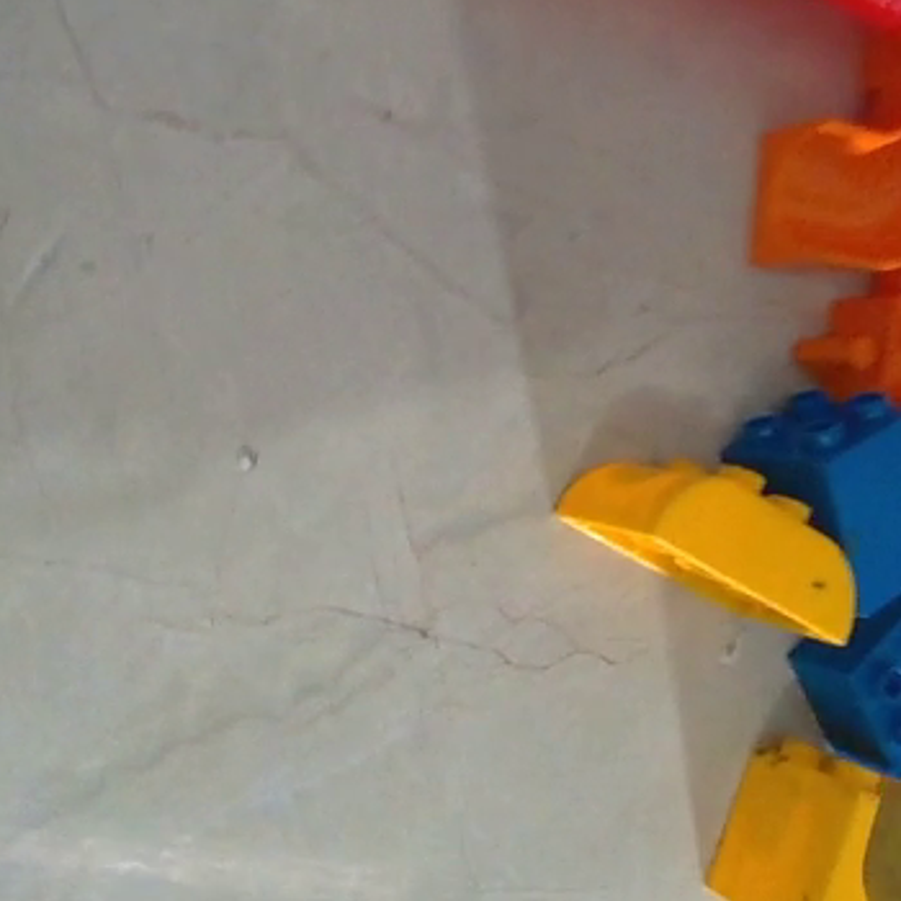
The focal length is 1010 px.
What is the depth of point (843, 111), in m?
0.250
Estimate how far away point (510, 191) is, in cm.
21.2
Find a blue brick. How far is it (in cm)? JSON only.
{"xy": [855, 459], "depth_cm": 21.8}
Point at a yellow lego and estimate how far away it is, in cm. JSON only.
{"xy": [740, 544], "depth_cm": 20.5}
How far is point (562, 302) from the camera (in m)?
0.220
